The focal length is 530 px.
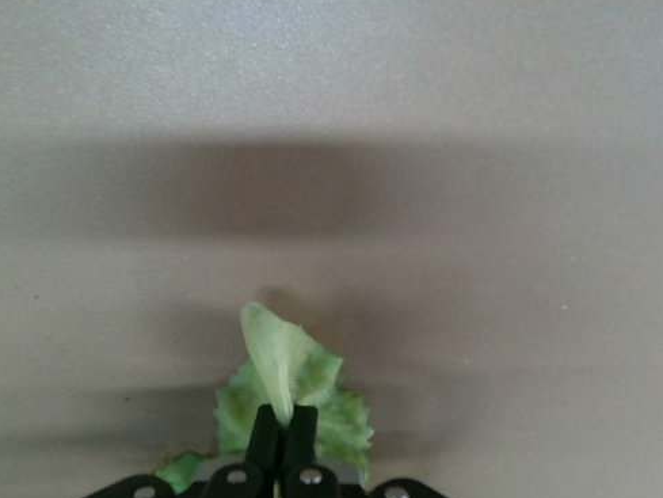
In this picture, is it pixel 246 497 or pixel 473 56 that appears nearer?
pixel 246 497

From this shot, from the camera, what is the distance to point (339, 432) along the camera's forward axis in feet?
0.556

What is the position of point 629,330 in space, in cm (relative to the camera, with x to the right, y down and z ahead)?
(10.2, 2.8, 18.0)

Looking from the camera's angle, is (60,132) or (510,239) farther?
(510,239)

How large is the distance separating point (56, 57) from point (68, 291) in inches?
2.62

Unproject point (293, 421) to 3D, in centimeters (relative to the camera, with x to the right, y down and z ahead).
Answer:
(-1.1, 4.8, 14.7)

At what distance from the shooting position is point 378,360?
0.173m

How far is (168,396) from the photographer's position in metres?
0.169

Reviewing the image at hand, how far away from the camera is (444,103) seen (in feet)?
0.502

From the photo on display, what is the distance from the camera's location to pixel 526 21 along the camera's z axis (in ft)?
0.490

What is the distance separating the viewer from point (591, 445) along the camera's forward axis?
0.191m

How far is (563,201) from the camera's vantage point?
0.165 metres

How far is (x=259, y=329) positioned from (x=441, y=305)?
5.9 centimetres

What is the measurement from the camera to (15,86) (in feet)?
0.458

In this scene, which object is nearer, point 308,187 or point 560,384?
point 308,187

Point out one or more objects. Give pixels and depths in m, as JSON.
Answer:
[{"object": "lettuce leaf", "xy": [289, 383], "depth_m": 0.157}]

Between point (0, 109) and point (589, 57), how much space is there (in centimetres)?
16.8

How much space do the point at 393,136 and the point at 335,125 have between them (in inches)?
0.69
